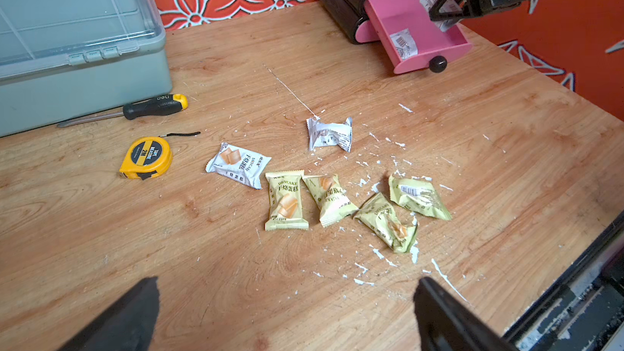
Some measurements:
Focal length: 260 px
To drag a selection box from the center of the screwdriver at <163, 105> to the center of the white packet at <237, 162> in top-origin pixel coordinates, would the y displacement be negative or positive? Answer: positive
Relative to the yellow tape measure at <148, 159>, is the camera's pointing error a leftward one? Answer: no
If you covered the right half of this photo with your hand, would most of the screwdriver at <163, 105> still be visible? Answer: yes
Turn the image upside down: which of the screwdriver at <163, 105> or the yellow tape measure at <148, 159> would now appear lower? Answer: the screwdriver
